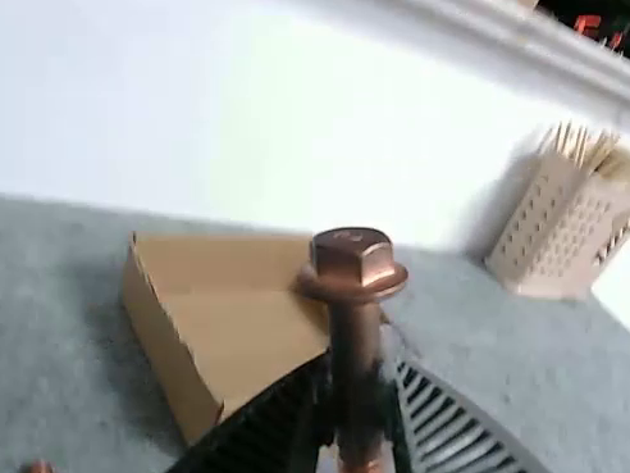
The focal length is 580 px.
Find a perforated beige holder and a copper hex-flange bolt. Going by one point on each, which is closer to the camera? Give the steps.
Perforated beige holder: at (574, 218), depth ~ 66.3 cm
Copper hex-flange bolt: at (352, 272), depth ~ 10.8 cm
Comparison: 10.8 < 66.3
Closer: copper hex-flange bolt
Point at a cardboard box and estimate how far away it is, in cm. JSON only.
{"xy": [222, 326], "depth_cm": 41.0}
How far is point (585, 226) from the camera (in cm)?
67.8
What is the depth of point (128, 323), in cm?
37.3
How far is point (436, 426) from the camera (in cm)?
10.5
